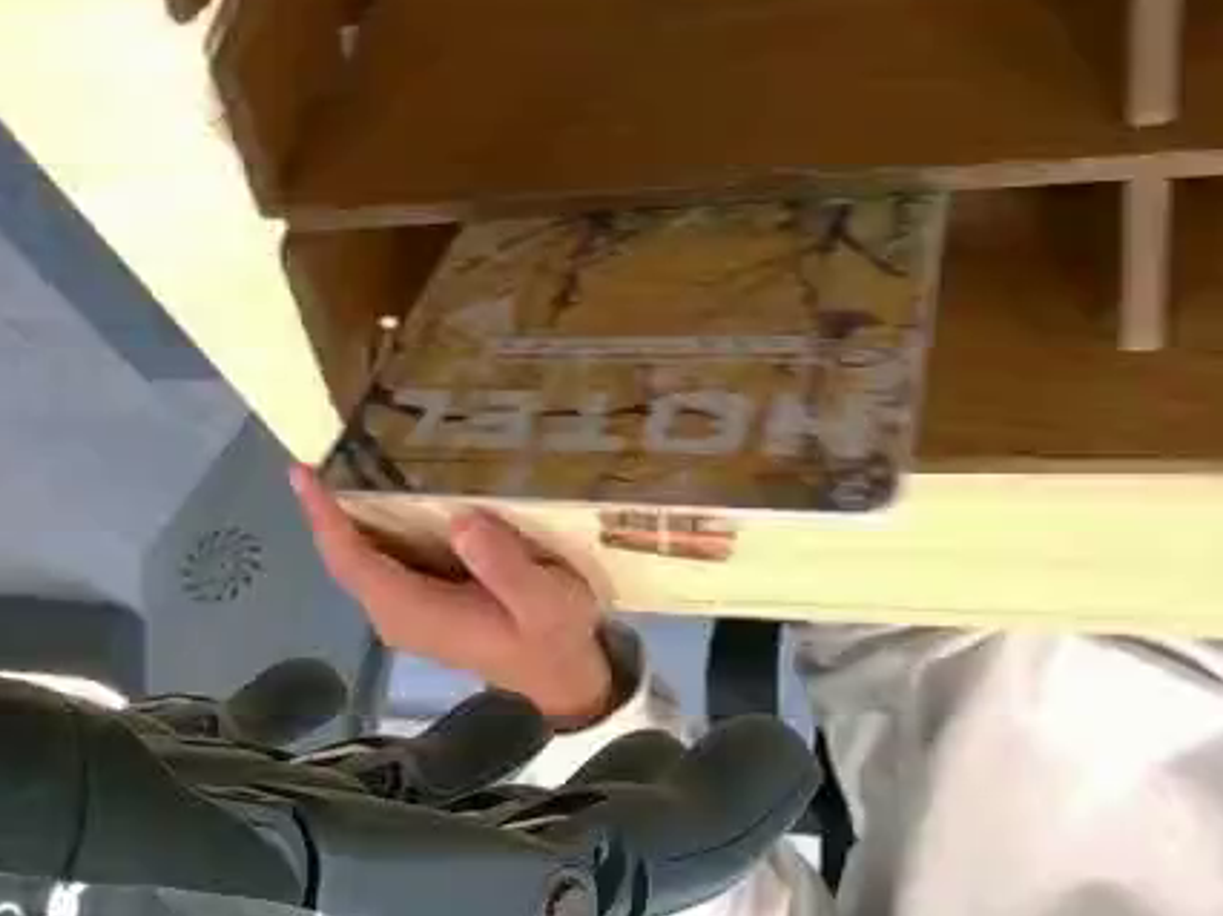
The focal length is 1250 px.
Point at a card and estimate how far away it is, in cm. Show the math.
Position in the image: (638, 354)
Endpoints: (397, 330), (922, 351)
Size in the image = √((922 - 397)² + (351 - 330)²) = 525 px
Physical size ≈ 5.4 cm
Distance = focal length · physical size / size in the image = 1250 · 5.4 / 525 = 12.9 cm
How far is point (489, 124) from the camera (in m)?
0.152
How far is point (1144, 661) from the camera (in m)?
0.771
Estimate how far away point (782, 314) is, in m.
0.120
